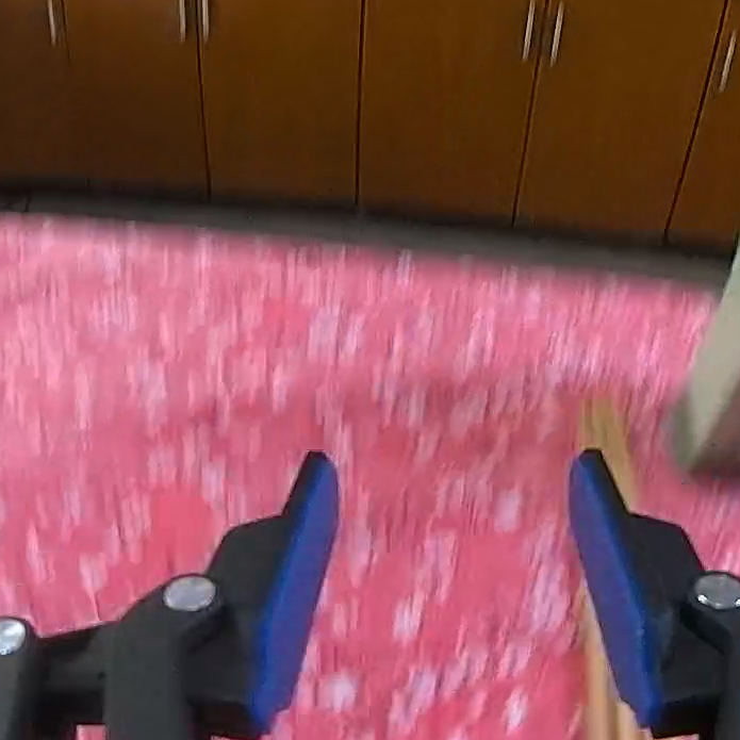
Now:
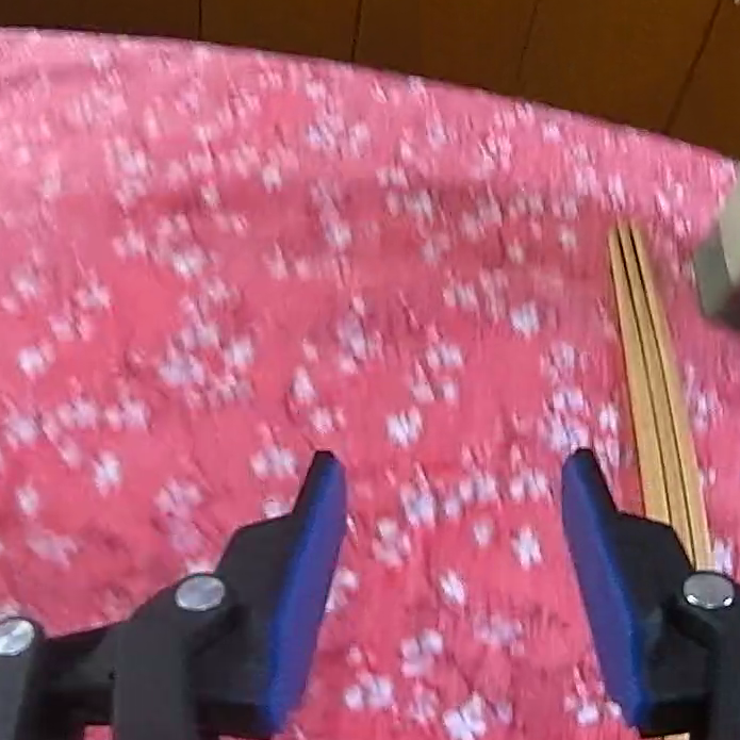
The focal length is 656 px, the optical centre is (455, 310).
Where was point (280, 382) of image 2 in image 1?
hidden
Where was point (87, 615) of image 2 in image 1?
out of view
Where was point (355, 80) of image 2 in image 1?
[347, 271]
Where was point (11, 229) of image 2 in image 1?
[55, 446]
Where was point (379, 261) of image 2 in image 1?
[379, 461]
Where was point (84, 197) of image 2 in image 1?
[115, 413]
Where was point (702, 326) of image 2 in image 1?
[675, 484]
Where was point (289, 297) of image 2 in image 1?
hidden
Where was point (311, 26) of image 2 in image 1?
[313, 152]
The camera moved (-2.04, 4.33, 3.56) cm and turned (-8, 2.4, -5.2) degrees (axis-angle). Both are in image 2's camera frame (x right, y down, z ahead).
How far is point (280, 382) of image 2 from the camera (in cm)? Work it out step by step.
In image 1: hidden, so can't triangulate
Depth by eye ≈ 20.8 cm
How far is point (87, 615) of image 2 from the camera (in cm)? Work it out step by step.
In image 1: out of view, so can't triangulate
Depth by eye ≈ 14.2 cm
